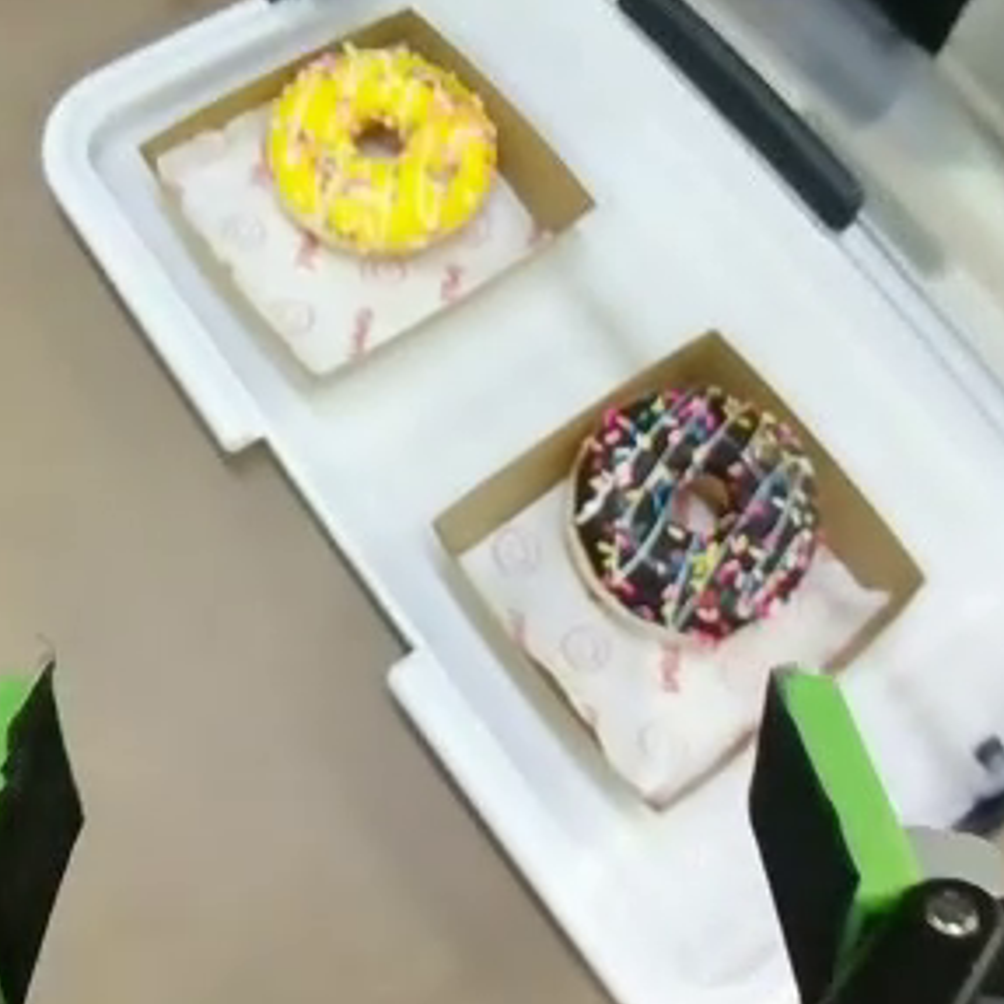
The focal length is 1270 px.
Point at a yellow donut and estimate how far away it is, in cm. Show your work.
Pixel: (379, 141)
Edge pixels: (267, 150), (495, 150)
Size in pixels = 495 - 267 = 228 px
Physical size ≈ 9.3 cm
Distance from the camera = focal length × physical size / size in pixels = 1270 × 9.3 / 228 = 51.8 cm
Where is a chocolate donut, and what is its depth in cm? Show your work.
Pixel: (690, 484)
Edge pixels: (694, 390), (694, 638)
Size in pixels = 638 - 390 = 248 px
Physical size ≈ 9.2 cm
Distance from the camera = focal length × physical size / size in pixels = 1270 × 9.2 / 248 = 47.1 cm
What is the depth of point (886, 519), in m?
0.489
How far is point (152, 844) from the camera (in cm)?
41.7
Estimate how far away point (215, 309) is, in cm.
49.4
